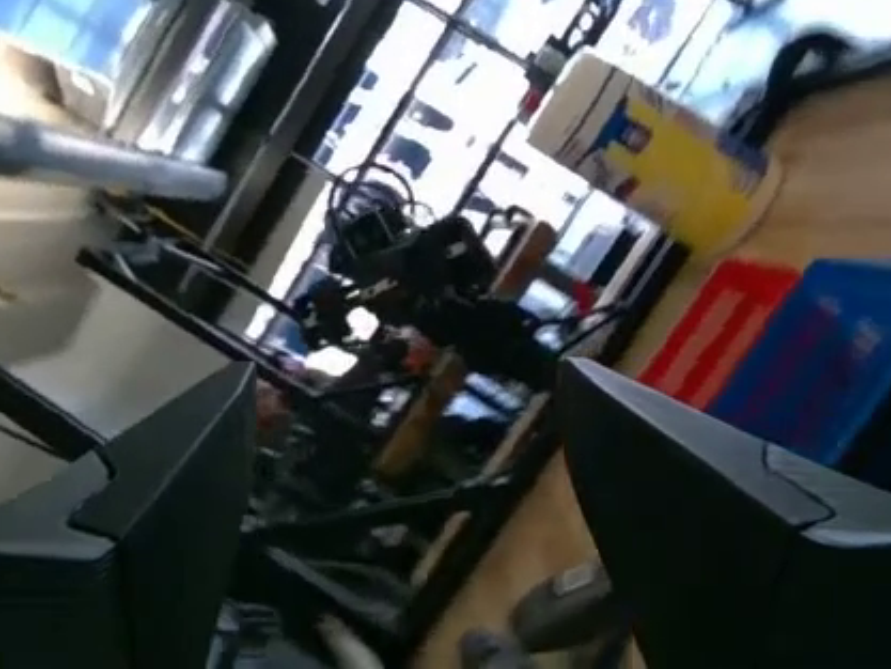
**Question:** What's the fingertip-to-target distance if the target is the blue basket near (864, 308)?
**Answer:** The gap is 37.8 cm.

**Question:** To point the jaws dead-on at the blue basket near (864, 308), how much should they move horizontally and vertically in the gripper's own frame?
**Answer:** Shift 26.6 cm to the right and 9.0 cm down.

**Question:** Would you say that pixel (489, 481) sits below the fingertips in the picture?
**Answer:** Yes.

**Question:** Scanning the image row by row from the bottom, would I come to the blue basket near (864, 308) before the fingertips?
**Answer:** No.

